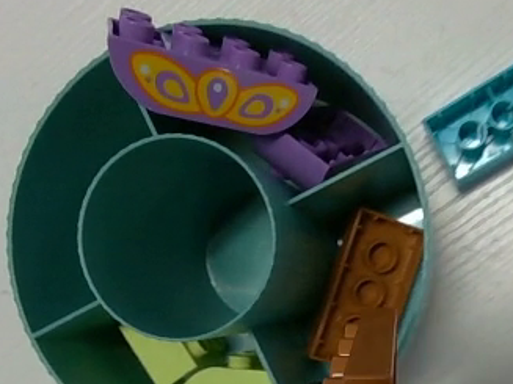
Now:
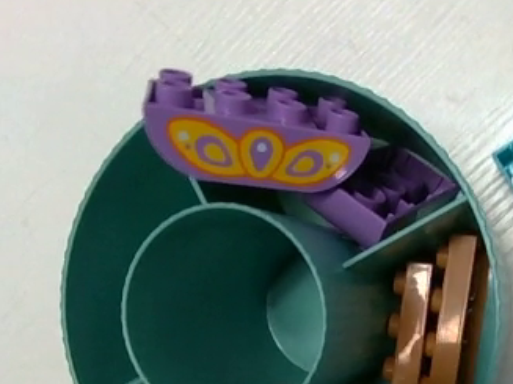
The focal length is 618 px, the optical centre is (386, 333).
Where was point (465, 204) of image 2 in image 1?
[402, 153]
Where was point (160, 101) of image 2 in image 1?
[124, 35]
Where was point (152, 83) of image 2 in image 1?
[113, 21]
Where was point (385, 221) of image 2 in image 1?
[327, 165]
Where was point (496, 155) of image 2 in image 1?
[426, 122]
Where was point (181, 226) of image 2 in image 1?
[143, 152]
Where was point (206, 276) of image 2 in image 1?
[155, 211]
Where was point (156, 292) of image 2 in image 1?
[110, 218]
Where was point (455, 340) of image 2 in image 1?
moved
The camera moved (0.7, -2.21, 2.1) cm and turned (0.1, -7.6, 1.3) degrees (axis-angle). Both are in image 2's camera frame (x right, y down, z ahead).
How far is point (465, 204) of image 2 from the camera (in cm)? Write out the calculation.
Same point in image 1: (402, 153)
Lens distortion: small
With the camera's turn undone = (402, 153) rotated by (-0.1, 7.6, -1.3) degrees = (481, 151)
Parallax in y = 151 - 204 = -53 px
Pixels from centre = 151 - 333 = -182 px
Depth = (focal length * move down - pixels from centre * move ahead) / parallax = (618 * (-2.21) - (-182) * 2.1) / (-53) = (-1365.78 - (-382.2)) / (-53) = -983.58 / (-53) = 18.6 cm
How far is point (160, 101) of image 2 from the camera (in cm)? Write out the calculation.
Same point in image 1: (124, 35)
Lens distortion: small
With the camera's turn undone = (124, 35) rotated by (-0.1, 7.6, -1.3) degrees = (210, 55)
Parallax in x = 210 - 160 = 50 px
Pixels from centre = 210 - 386 = -176 px
Depth = (focal length * move right - pixels from centre * move ahead) / parallax = (618 * 0.7 - (-176) * 2.1) / 50 = (432.6 - (-369.6)) / 50 = 802.2 / 50 = 16.0 cm
